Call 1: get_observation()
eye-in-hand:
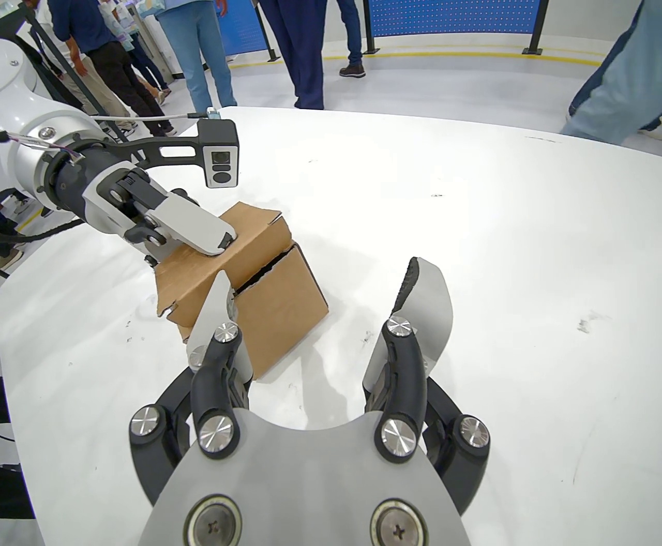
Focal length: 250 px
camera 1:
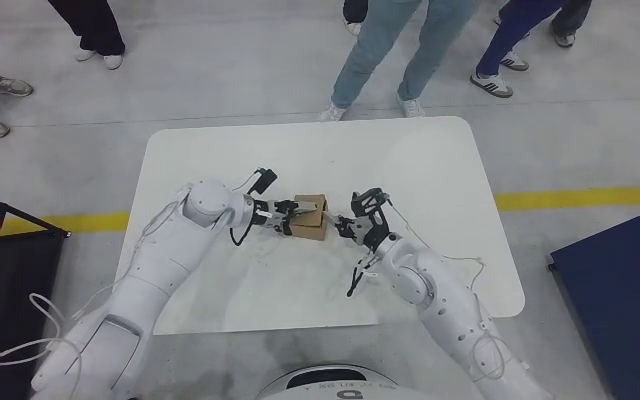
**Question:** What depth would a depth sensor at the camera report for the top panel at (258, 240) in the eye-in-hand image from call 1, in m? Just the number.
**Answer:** 0.139

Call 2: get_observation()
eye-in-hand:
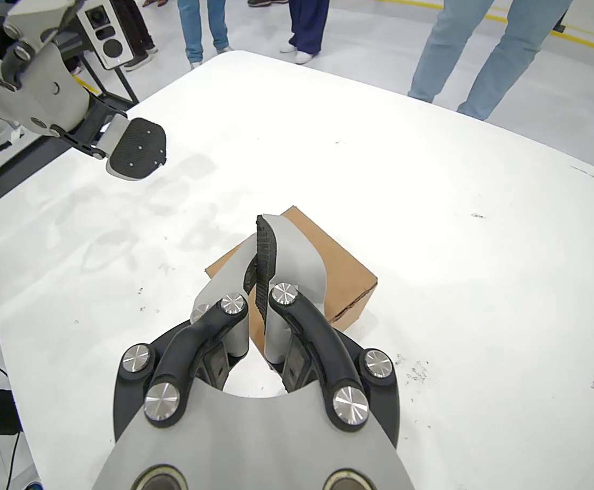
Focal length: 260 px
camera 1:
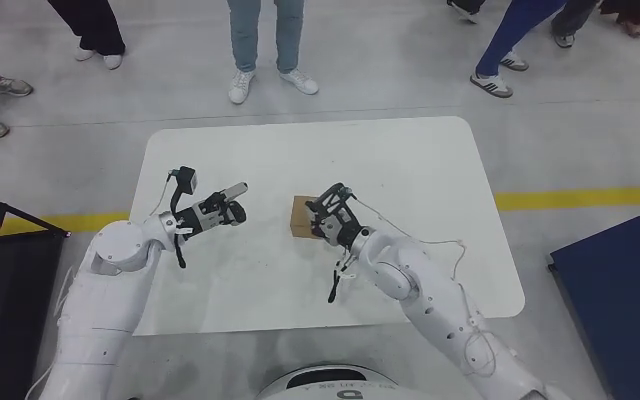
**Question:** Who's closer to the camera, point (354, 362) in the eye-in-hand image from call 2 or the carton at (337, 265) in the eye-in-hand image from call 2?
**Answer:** point (354, 362) in the eye-in-hand image from call 2

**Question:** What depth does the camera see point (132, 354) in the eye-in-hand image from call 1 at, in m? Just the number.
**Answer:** 0.236

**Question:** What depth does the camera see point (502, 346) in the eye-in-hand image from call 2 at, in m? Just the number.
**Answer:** 0.211

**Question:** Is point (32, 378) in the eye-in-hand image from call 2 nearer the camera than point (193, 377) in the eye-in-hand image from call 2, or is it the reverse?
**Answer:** point (193, 377) in the eye-in-hand image from call 2

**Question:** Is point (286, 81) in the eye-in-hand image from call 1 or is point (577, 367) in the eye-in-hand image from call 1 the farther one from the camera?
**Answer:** point (286, 81) in the eye-in-hand image from call 1

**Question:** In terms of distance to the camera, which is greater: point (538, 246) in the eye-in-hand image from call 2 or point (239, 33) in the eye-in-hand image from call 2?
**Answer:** point (239, 33) in the eye-in-hand image from call 2

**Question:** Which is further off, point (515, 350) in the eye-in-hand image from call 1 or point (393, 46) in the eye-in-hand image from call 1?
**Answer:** point (393, 46) in the eye-in-hand image from call 1

